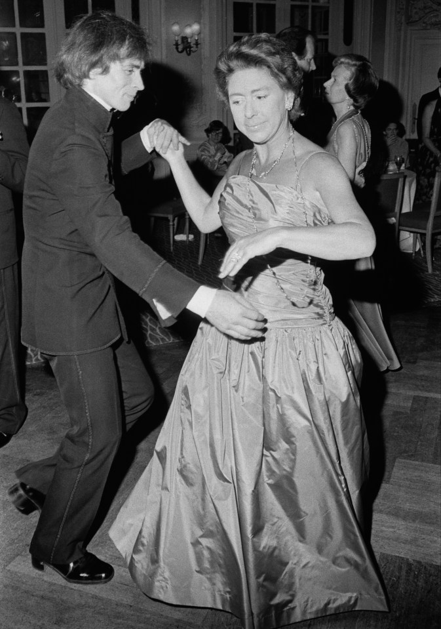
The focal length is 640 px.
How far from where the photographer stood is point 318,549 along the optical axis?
175cm

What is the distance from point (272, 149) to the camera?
1.81 m

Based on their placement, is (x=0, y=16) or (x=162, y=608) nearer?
(x=162, y=608)

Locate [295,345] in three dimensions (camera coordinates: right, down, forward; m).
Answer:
(0.21, 0.09, 1.76)

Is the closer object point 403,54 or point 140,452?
point 140,452

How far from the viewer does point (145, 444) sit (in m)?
2.77

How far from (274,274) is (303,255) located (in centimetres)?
10

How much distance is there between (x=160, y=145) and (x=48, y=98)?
22.5ft

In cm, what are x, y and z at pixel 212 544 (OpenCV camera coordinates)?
(-2, 63, 175)

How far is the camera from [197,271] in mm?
5523

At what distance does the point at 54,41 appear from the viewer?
7961mm

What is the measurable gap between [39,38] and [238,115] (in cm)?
720

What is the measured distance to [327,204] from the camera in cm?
164

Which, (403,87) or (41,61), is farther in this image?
(403,87)

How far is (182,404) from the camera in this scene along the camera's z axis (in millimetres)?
1834

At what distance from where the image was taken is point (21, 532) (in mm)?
2176

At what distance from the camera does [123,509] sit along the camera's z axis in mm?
2023

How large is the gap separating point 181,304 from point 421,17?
369 inches

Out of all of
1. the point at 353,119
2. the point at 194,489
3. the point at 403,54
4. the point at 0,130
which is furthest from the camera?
the point at 403,54

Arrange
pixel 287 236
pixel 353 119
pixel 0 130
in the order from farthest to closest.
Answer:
pixel 353 119, pixel 0 130, pixel 287 236

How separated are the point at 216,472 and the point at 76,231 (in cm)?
74

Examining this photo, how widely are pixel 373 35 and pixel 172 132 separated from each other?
8364 millimetres

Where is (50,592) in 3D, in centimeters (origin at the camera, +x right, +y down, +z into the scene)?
(-50, 82, 188)
